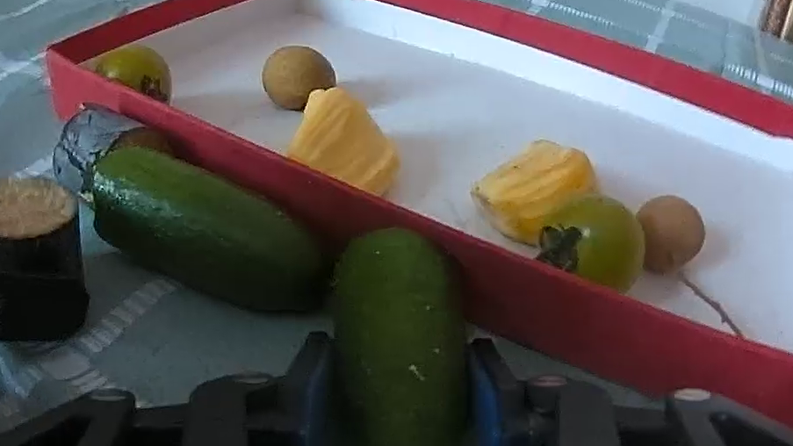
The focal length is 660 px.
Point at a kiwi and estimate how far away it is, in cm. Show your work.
Location: (291, 73)
Opposite edges: (268, 95), (322, 55)
Apparent size = √((322 - 268)² + (95 - 55)²) = 67 px
Actual size ≈ 2.8 cm
Distance from the camera = focal length × actual size / apparent size = 660 × 2.8 / 67 = 27.6 cm
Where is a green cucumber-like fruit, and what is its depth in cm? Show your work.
Location: (175, 216)
Opposite edges: (184, 283), (230, 182)
Apparent size = √((230 - 184)² + (283 - 182)²) = 111 px
Actual size ≈ 3.2 cm
Distance from the camera = focal length × actual size / apparent size = 660 × 3.2 / 111 = 19.0 cm
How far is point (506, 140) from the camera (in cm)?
28.2
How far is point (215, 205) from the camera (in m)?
0.178
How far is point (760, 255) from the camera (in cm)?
23.3
